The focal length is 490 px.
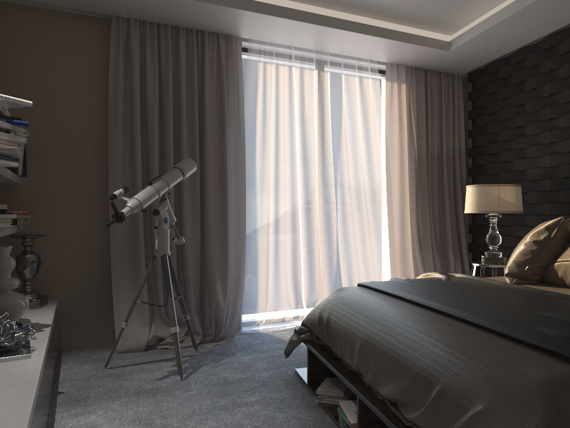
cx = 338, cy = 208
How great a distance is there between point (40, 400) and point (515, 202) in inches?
129

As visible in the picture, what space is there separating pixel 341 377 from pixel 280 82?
2.85 meters

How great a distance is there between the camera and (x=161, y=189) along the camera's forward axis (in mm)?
3168

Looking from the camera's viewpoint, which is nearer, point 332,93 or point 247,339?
point 247,339

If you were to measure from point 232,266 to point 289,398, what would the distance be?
1.57 m

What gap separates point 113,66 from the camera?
12.1 ft

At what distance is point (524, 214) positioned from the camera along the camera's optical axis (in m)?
4.44

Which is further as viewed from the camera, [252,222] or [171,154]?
[252,222]

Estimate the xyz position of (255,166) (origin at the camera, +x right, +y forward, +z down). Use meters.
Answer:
(-0.72, 4.24, -0.37)

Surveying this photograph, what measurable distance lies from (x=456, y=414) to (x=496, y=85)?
3.94 meters

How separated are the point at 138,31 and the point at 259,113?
1121 millimetres

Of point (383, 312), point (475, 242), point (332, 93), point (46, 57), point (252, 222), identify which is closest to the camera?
point (383, 312)

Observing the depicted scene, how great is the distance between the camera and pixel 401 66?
493cm

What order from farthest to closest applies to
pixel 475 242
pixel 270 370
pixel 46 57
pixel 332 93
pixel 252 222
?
pixel 475 242 > pixel 332 93 > pixel 252 222 > pixel 46 57 > pixel 270 370

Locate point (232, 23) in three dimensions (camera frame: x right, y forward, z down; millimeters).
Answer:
(-834, 3845, -1455)

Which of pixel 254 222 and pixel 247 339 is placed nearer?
pixel 247 339

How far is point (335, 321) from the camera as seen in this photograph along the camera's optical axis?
2.52 m

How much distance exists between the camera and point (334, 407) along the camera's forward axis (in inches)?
98.2

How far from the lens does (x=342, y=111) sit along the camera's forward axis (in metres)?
4.61

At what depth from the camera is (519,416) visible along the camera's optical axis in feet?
4.20

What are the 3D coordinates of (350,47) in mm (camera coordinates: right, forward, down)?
(110, 4390, -1451)

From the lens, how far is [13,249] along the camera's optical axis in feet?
11.3

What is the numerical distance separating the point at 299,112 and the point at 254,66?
0.57 metres
